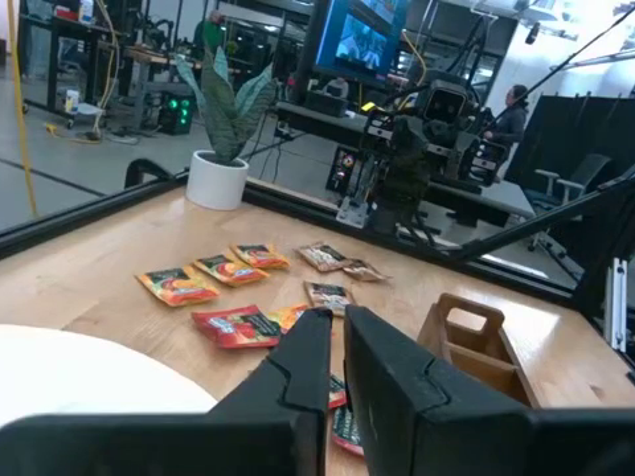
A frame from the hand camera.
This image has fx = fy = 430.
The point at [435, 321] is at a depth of 0.429 meters.
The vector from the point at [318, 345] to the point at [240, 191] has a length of 0.652 meters.
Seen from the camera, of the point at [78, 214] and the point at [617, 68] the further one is the point at [617, 68].
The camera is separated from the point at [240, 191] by 0.713 meters.
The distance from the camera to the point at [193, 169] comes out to 0.682 meters.
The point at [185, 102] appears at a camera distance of 4.892 meters.
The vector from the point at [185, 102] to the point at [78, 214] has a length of 4.820 meters.
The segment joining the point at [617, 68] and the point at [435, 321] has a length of 4.765 meters.
